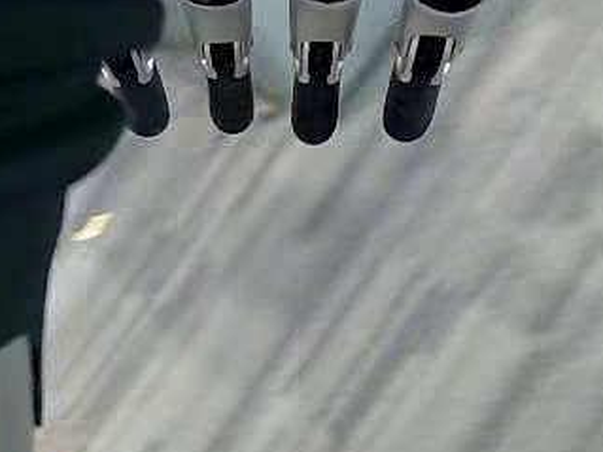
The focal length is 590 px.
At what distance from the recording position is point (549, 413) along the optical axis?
1.791 feet

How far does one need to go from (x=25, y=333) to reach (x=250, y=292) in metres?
0.687

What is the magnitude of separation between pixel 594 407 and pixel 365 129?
1.310 feet

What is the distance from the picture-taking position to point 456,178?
0.670m

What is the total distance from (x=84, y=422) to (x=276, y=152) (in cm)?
46.6

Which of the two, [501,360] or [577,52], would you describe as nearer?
[501,360]

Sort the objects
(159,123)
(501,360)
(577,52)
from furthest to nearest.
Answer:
(577,52) > (501,360) > (159,123)

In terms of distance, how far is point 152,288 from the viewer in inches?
32.90

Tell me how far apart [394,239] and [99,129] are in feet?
2.034

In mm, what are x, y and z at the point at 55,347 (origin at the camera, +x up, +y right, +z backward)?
(-186, -375, -886)

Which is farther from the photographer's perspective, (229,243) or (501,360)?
(229,243)

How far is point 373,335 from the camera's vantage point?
65.1 centimetres

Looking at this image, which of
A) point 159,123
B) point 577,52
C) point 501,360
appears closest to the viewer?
point 159,123

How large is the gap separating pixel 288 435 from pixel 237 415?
0.076 m

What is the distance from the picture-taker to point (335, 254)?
71.2cm

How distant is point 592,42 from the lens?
2.152ft

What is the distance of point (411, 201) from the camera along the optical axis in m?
0.688

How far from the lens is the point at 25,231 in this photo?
6.9 cm

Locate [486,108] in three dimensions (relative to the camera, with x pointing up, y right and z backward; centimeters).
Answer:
(12.8, 20.5, -68.4)

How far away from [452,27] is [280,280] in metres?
0.611

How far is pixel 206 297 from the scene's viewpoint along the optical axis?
0.785 meters

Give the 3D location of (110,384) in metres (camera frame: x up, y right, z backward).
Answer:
(-0.223, -0.267, -0.812)

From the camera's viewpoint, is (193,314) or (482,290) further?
(193,314)
